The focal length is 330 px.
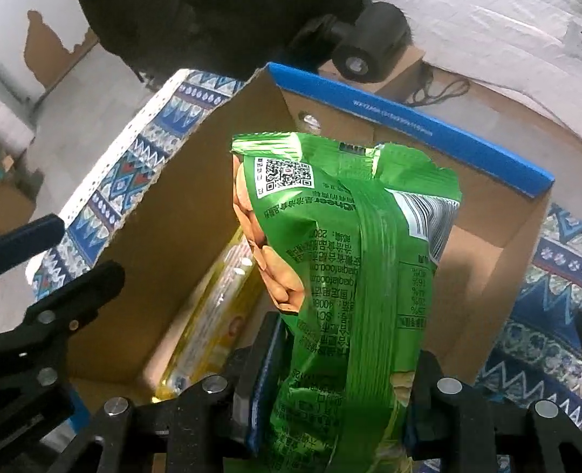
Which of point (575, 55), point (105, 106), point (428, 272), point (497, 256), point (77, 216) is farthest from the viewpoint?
point (105, 106)

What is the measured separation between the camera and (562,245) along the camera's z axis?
204 millimetres

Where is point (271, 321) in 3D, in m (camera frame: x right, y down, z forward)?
(-0.006, 0.026, 0.101)

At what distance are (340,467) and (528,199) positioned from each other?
6.93 inches

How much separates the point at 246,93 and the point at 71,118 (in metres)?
1.586

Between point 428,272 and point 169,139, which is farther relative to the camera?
point 169,139

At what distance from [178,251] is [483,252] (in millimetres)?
242

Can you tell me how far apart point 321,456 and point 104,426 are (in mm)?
57

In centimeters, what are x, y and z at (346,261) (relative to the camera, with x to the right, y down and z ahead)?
(1.3, 0.6, 7.9)

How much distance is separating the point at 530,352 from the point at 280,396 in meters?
0.209

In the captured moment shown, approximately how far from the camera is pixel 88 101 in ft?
4.321

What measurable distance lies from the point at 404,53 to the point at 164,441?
2.918 feet

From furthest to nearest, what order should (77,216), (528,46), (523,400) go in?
(528,46) → (77,216) → (523,400)

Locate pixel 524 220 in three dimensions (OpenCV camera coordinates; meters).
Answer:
(0.150, -0.011, 0.178)

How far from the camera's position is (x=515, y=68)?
0.579m

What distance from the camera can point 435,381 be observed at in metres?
0.077

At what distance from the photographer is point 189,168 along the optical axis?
23.4 cm

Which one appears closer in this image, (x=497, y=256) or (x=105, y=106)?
(x=497, y=256)

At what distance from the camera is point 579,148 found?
1.922ft

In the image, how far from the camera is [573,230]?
0.666 feet

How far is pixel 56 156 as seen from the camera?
122.0 cm

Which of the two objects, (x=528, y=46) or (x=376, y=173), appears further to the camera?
(x=528, y=46)

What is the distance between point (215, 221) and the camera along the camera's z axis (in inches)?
10.82
